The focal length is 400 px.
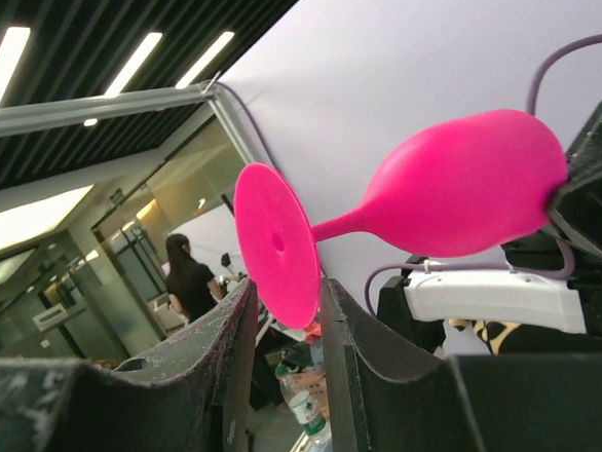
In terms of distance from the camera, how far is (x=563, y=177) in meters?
0.221

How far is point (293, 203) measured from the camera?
0.470 feet

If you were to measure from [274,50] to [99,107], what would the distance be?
1.233 feet

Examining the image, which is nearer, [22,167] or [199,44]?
[199,44]

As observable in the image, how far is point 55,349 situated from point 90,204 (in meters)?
1.873

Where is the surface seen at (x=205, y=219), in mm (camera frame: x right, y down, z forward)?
(-971, -68, 4120)

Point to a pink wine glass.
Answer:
[455,184]

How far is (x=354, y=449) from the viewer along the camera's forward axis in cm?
7.2

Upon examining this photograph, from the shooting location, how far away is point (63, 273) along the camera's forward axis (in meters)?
5.136

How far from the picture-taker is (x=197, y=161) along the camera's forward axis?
14.624 feet

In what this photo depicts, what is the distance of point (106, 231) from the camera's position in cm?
531.9

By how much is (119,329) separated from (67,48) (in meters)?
3.868

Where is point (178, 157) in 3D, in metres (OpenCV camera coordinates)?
(-1.403, -0.780, 4.597)

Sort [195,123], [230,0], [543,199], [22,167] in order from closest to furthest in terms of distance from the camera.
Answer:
1. [543,199]
2. [230,0]
3. [22,167]
4. [195,123]

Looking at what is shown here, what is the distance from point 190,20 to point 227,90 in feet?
7.361

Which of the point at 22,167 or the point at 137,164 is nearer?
the point at 22,167

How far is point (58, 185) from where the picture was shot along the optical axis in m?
4.080

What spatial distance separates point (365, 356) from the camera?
76mm
